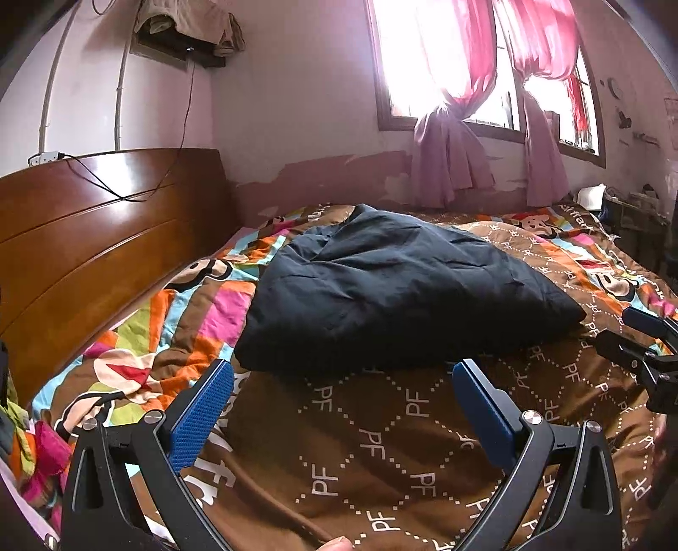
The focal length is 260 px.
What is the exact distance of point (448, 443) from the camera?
0.215m

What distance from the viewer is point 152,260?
684 millimetres

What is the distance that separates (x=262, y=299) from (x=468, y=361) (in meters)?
0.252

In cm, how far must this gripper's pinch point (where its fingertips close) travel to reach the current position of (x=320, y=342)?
13.5

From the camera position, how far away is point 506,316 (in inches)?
10.90

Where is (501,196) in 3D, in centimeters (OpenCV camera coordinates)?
(90.8, -50.1, 120.9)

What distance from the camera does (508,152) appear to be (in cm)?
111.1

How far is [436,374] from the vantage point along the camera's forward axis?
27.8 cm

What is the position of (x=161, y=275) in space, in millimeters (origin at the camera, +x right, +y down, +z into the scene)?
(-599, -34, 723)

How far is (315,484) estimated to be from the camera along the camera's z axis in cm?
19.4

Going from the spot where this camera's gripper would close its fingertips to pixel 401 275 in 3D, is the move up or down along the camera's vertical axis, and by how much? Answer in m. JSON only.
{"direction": "up", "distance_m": 0.046}

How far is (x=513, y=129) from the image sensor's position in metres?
1.056

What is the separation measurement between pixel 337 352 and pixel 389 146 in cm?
123.1

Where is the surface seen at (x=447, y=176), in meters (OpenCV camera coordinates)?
(0.522, -0.530, 1.120)

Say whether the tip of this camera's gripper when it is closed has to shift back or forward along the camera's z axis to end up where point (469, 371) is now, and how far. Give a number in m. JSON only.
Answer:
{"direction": "back", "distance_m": 0.038}

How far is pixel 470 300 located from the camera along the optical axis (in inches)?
10.80

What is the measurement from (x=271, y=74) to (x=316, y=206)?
2.670ft

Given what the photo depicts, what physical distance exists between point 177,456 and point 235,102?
5.101ft

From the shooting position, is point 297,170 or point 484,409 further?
point 297,170

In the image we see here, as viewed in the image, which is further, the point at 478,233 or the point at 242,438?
the point at 478,233

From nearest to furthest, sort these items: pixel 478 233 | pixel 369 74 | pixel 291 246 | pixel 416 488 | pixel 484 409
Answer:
pixel 484 409 < pixel 416 488 < pixel 291 246 < pixel 478 233 < pixel 369 74

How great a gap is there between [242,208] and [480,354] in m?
1.385

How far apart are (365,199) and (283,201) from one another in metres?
0.436

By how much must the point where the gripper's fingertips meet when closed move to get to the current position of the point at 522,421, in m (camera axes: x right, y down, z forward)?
(0.060, 0.009, -0.070)

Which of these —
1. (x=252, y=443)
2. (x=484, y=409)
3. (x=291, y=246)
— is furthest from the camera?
(x=291, y=246)

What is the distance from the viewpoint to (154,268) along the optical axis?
68.9 centimetres

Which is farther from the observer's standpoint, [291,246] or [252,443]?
[291,246]
